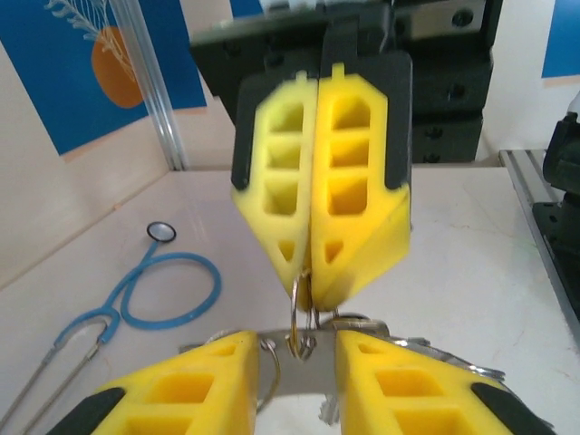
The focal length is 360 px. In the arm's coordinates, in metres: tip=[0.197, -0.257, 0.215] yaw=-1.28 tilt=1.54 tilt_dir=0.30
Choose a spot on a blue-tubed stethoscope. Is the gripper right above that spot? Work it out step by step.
Blue-tubed stethoscope: pixel (128, 283)
Where the gripper would land: (302, 372)
Gap right in the picture ≈ -0.257 m
Gap up in the picture ≈ 0.312 m
Picture right, in the arm's axes = (cos(yaw), sin(yaw)) = (cos(-1.28), sin(-1.28)) = (0.287, -0.958)
Picture up, in the arm's axes = (-sin(yaw), cos(yaw)) = (0.958, 0.287)
Move = gap right × picture right + gap up × picture up = -0.257 × (0.287, -0.958) + 0.312 × (0.958, 0.287) = (0.225, 0.336) m
Goal = tip + move = (0.197, -0.257) + (0.225, 0.336) = (0.422, 0.079) m
Length of the move = √(0.225² + 0.336²) = 0.404 m
Lined up (within 0.02 m)? 0.404 ≥ 0.02, so no
